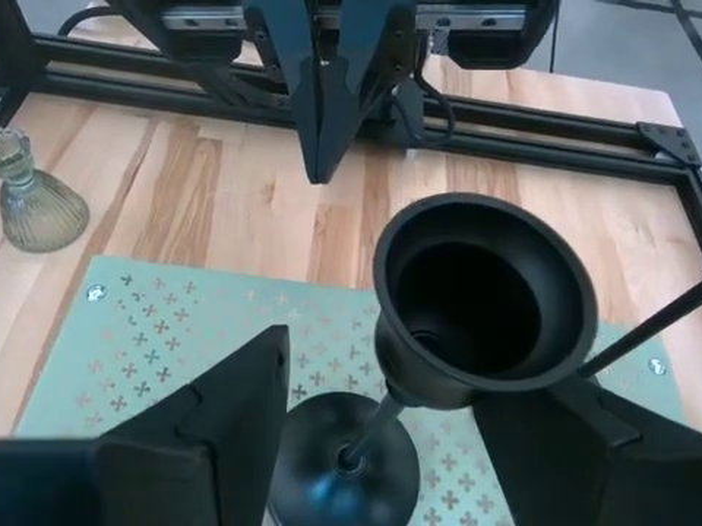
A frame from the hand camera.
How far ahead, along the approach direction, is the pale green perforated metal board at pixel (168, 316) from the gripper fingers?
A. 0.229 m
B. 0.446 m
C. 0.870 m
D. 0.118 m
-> D.
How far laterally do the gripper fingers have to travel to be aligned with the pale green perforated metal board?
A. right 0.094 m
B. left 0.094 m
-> B.
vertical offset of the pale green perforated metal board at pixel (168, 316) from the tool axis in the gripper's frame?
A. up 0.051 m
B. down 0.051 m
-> B.
